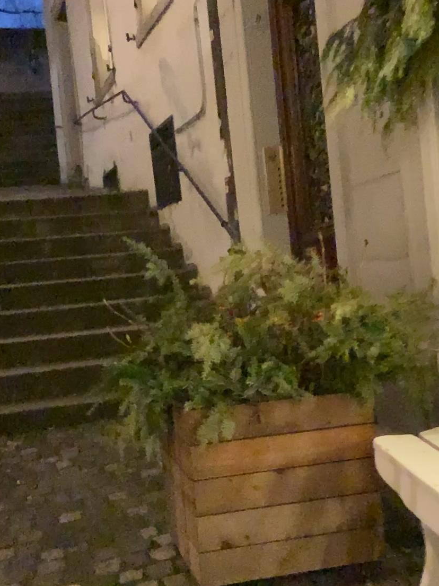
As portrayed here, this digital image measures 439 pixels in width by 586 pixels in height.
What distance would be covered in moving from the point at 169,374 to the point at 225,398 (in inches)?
8.6

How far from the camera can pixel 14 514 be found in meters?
3.24

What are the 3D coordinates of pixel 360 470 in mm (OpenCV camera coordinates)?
(388, 489, 2351)

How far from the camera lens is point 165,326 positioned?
2451mm

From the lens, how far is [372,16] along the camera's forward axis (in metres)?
2.11

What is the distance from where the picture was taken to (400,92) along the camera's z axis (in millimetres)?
2190

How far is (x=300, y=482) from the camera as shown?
2.30m

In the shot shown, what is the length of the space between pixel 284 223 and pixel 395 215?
55.3 inches

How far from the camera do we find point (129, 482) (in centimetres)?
349

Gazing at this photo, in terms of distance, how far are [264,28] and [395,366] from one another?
2.40m

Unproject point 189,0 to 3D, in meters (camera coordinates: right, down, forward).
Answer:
(-0.18, -1.71, 4.96)

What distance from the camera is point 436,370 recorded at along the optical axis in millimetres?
2438

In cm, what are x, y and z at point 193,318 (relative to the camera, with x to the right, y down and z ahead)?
(-8, 8, 248)

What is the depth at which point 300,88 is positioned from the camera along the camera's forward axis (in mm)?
3810

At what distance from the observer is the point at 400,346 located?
2303 millimetres
